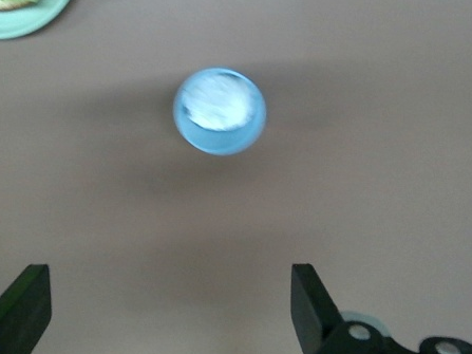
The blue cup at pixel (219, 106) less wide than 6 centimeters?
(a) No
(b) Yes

a

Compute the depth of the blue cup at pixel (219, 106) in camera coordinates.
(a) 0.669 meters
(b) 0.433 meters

b

